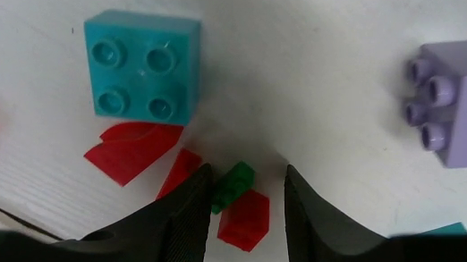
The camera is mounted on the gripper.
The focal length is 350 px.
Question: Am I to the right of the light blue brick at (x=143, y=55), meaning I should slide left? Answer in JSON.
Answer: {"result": true}

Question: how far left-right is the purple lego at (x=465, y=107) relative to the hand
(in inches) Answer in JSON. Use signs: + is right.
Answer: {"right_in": 2.6}

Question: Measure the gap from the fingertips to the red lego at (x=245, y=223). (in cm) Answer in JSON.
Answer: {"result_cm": 2.1}

